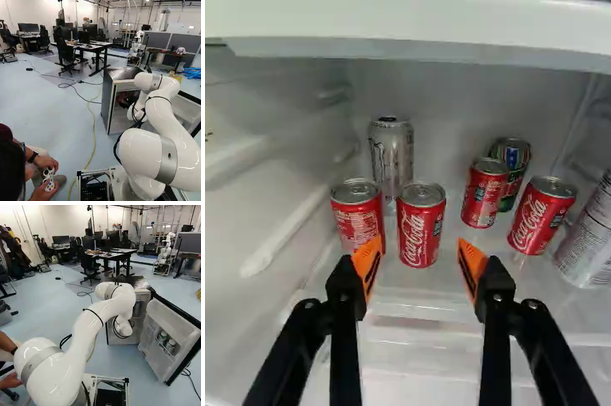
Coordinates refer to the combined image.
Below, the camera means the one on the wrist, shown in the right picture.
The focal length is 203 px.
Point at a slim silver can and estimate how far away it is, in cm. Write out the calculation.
Position in the image: (391, 158)
Edges: (372, 164), (412, 164)
Apparent span = 412 - 372 = 40 px
True span ≈ 5.9 cm
Depth = focal length × true span / apparent span = 203 × 5.9 / 40 = 29.9 cm
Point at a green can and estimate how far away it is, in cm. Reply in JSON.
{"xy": [512, 160], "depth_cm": 30.7}
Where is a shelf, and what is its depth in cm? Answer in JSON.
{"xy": [420, 303], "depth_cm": 23.3}
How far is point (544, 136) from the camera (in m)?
0.339
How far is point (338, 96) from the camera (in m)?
0.286
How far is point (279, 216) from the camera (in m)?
0.197
